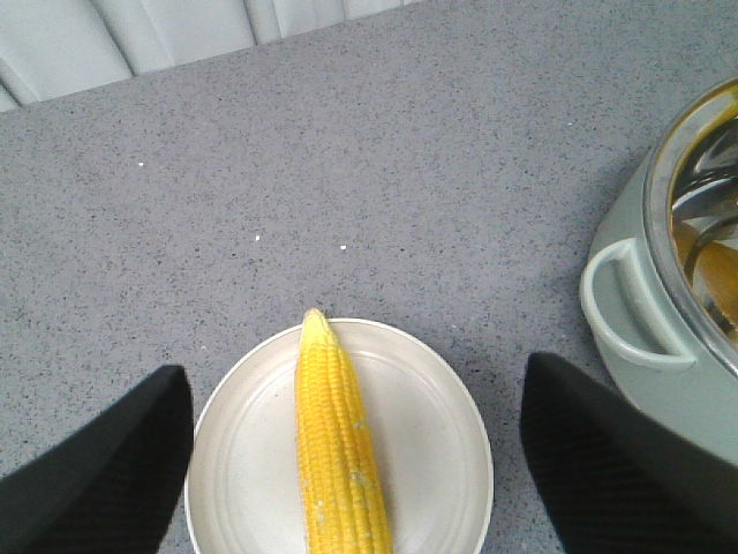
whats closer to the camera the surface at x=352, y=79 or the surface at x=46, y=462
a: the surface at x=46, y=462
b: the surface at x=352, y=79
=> a: the surface at x=46, y=462
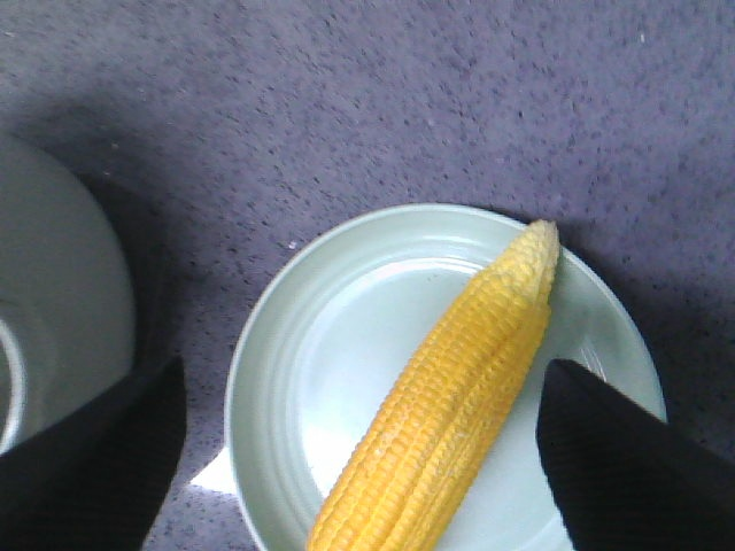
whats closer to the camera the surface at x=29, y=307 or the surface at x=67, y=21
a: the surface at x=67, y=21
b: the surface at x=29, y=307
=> b: the surface at x=29, y=307
